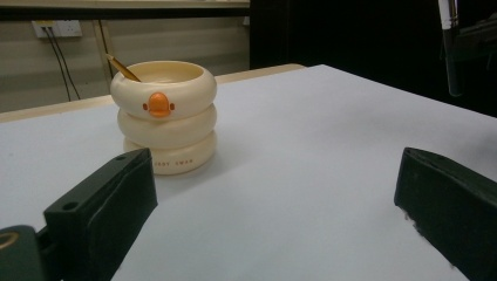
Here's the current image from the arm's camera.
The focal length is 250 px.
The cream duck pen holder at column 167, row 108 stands 9.9 centimetres high.
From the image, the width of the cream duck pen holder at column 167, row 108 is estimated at 9.6 centimetres.
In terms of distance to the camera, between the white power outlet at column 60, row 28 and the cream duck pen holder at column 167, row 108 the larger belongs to the white power outlet.
